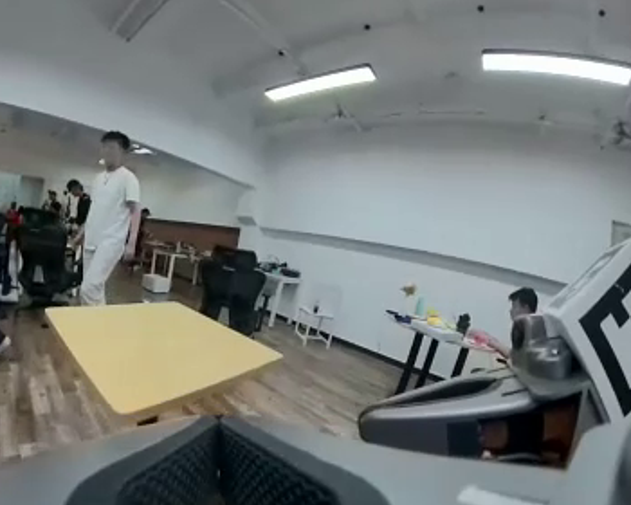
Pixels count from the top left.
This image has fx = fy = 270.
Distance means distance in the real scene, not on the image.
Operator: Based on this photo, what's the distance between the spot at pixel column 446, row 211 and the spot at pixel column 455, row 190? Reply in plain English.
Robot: Somewhere around 1.0 feet.
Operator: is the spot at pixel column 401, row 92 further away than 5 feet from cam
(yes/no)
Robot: Yes
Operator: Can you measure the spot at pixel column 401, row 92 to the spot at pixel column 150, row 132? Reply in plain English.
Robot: About 10.6 feet, straight-line.
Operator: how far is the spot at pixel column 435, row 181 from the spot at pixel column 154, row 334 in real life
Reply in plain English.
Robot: About 12.5 feet.
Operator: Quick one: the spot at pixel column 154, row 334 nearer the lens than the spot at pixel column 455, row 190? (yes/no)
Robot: Yes
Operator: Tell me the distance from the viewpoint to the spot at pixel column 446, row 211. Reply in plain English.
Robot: About 11.8 feet.
